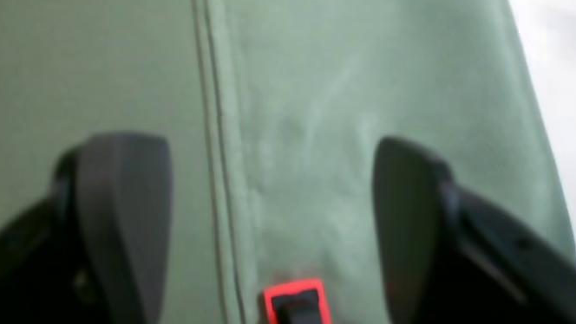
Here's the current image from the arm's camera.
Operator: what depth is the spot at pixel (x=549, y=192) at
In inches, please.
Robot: approximately 10.0 inches
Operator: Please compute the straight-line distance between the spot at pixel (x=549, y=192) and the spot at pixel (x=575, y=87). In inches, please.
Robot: approximately 2.6 inches
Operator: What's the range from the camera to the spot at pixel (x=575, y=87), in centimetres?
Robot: approximately 27.7 centimetres
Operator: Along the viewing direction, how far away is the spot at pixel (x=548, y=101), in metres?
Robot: approximately 0.271 metres
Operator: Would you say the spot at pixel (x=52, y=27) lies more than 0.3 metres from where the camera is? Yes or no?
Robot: no
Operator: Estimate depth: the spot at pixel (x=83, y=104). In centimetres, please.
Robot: approximately 23.6 centimetres
